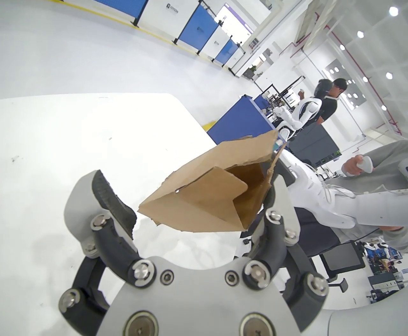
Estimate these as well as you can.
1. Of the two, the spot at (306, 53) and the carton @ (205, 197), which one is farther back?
spot at (306, 53)
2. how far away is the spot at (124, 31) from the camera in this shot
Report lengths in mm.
2266
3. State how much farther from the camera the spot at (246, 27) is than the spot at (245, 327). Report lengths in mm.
4801
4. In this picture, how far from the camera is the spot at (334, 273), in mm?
1236
